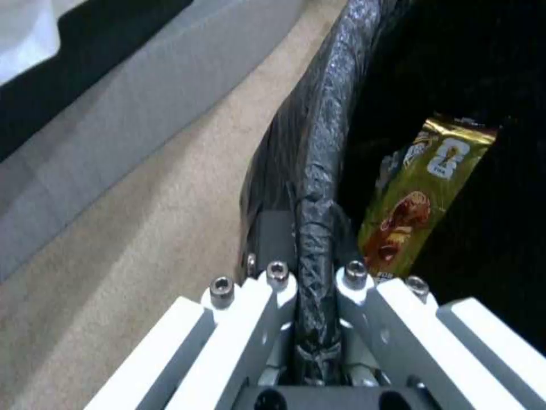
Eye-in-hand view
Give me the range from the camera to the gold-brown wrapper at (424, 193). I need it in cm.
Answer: about 23.7 cm
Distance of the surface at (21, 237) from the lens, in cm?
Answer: about 42.7 cm
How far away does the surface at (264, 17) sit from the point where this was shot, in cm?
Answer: about 70.2 cm
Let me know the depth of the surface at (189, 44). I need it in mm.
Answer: about 534 mm
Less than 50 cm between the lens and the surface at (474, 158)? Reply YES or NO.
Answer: YES
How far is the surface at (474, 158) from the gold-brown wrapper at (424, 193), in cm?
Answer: about 4.1 cm
